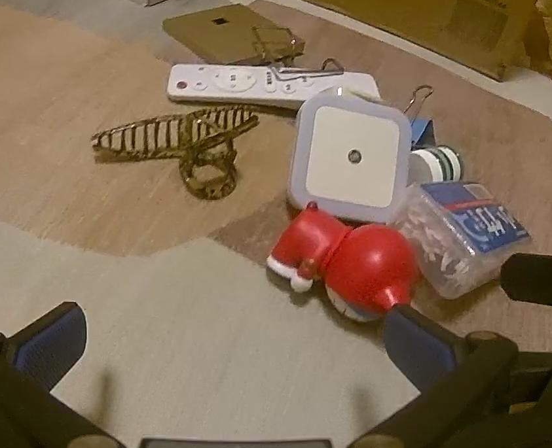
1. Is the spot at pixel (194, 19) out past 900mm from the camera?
no
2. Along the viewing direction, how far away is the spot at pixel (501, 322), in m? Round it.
Depth: 0.25m.
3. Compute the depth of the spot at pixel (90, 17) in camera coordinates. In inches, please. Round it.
Approximately 15in.
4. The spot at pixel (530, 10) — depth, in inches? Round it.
I'd estimate 16in.
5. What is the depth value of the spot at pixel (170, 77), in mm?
Roughly 321mm from the viewpoint.
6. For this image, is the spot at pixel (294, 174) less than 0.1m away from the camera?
no
